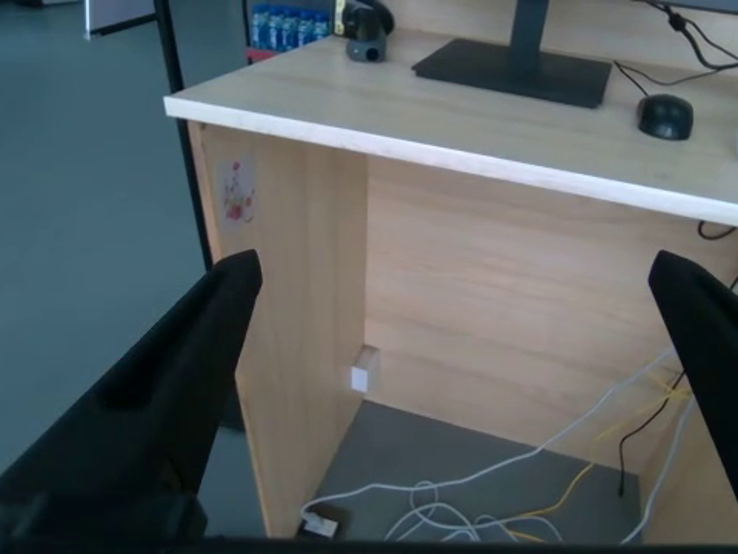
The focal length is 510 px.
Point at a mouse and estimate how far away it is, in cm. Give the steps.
Position in the image: (666, 117)
Edge pixels: (639, 113), (694, 120)
Apparent size = √((694 - 639)² + (120 - 113)²) = 55 px
Actual size ≈ 5.3 cm
Depth = focal length · actual size / apparent size = 510 · 5.3 / 55 = 49.1 cm
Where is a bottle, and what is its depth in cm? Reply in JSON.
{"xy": [274, 40], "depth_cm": 165.7}
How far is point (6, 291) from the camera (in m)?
1.638
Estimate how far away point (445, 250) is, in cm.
104.3
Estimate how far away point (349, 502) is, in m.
1.165
